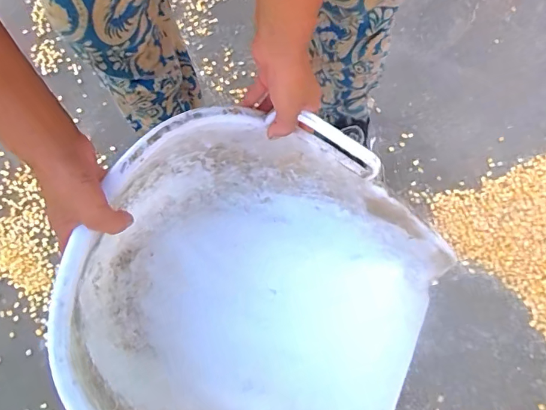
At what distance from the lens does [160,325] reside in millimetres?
541

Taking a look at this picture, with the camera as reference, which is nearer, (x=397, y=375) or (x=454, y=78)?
(x=397, y=375)

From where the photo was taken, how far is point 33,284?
2.418ft

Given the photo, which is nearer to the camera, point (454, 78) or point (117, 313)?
point (117, 313)

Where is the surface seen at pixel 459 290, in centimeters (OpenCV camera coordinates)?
(31.9, 14.7, 71.7)

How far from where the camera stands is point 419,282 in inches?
22.15

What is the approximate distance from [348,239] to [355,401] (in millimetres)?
205

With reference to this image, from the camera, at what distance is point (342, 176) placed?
52.1 cm

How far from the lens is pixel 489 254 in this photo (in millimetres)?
729

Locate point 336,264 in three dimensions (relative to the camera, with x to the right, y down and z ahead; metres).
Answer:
(0.085, 0.081, 0.568)

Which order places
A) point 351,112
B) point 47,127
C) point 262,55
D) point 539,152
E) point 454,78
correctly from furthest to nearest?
point 454,78
point 539,152
point 351,112
point 262,55
point 47,127

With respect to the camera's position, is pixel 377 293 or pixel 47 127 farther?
pixel 377 293

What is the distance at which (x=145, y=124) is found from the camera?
0.646m

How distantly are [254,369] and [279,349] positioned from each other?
0.134 ft

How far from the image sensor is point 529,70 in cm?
88.8

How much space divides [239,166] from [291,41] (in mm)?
217

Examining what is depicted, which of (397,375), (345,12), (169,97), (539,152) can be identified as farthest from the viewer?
(539,152)

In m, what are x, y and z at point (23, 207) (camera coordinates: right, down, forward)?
(-0.477, 0.006, 0.796)

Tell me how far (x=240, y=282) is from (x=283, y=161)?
177 millimetres

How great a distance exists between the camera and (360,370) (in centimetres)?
52.5

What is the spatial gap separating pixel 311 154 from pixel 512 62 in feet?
2.101

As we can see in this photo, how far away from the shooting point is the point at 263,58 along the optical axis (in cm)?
40.4

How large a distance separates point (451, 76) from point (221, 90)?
1.588 feet
